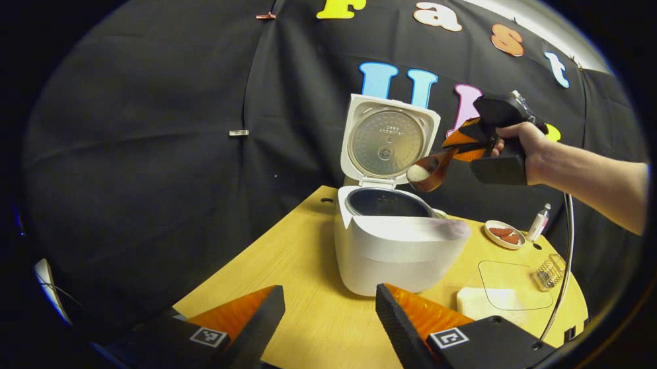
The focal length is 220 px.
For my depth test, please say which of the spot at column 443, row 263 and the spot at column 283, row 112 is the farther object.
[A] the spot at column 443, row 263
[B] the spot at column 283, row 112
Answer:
[B] the spot at column 283, row 112
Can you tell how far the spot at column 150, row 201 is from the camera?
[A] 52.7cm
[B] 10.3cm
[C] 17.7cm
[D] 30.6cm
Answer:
[A] 52.7cm
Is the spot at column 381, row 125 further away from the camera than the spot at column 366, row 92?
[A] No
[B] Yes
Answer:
[A] No
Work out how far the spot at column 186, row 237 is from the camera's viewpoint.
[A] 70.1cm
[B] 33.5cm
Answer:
[A] 70.1cm
